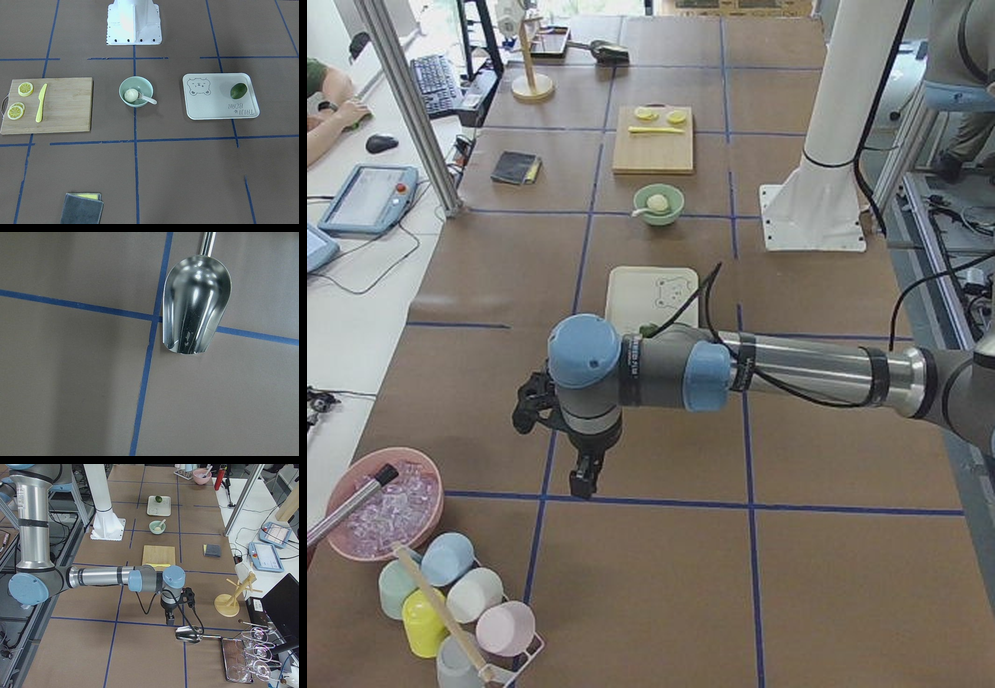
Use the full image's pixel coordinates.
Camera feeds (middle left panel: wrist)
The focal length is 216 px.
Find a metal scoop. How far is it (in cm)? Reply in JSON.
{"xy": [196, 306], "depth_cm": 31.8}
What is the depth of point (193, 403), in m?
0.35
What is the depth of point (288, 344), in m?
0.36
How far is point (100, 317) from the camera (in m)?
0.35
